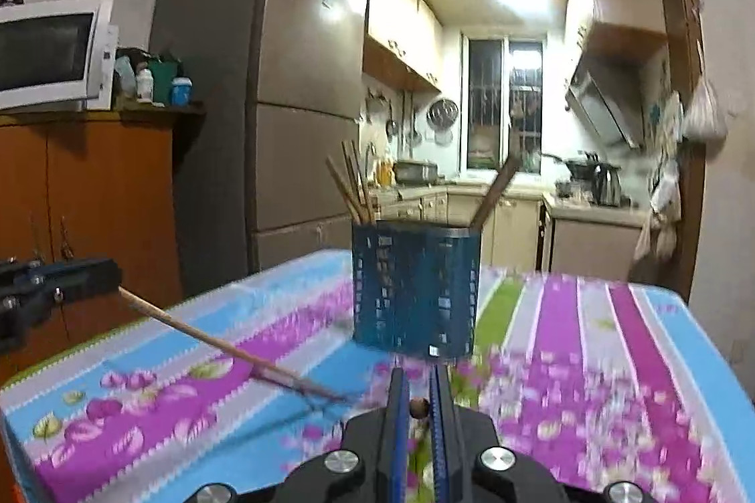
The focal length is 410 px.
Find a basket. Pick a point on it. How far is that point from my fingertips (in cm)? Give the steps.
Where the fingertips would meet: at (423, 395), depth ≈ 12.9 cm
Basket: at (415, 270), depth ≈ 42.1 cm
Forward = object depth − fingertip depth = 42.1 − 12.9 = 29.2 cm
Right of the fingertips ≈ -0.6 cm
Down from the fingertips ≈ -4.9 cm
Distance = √(forward² + right² + down²) = √(29.2² + (-0.6)² + (-4.9)²) = 29.6 cm
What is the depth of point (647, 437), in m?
0.296
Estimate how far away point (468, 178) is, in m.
3.653
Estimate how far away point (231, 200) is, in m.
1.051
